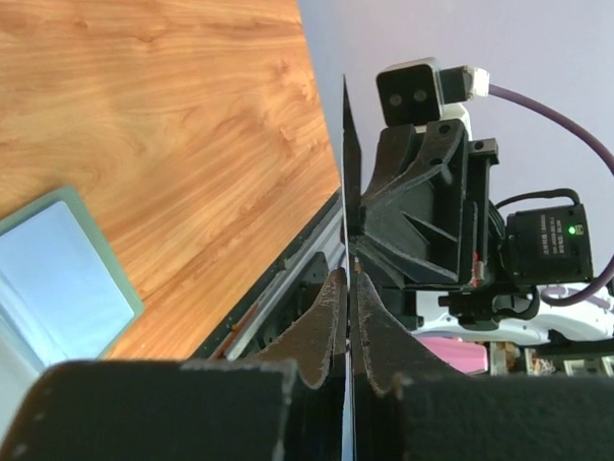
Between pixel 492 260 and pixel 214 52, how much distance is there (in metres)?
0.336

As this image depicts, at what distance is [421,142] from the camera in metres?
0.267

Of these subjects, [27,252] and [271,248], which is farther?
[271,248]

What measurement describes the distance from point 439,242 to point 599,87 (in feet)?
1.773

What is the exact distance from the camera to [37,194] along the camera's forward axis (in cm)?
27.7

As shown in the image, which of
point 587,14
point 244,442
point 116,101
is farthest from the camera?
point 587,14

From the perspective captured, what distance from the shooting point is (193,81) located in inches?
16.48

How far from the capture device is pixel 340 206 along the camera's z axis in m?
0.746

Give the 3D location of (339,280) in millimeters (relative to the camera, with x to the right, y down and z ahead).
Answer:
(10, 15, 133)

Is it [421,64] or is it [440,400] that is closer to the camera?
[440,400]

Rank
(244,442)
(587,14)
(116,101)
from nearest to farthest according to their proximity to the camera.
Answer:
(244,442) → (116,101) → (587,14)

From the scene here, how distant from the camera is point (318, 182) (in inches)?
26.03

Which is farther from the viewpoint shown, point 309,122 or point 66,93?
point 309,122

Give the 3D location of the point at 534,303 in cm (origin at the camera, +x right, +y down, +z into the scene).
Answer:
(19.1, 6.1, 35.0)

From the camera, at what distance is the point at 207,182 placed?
423mm

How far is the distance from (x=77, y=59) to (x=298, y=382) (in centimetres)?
33.7

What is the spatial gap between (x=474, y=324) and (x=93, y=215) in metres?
0.303

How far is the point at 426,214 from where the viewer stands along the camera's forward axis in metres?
0.236

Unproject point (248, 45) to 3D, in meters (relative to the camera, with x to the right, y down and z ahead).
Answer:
(-0.067, -0.214, 0.515)

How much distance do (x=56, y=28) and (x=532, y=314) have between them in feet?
1.347

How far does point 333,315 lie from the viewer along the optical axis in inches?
4.08

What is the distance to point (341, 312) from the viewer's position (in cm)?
10.5

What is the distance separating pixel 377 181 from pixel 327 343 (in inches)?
6.25
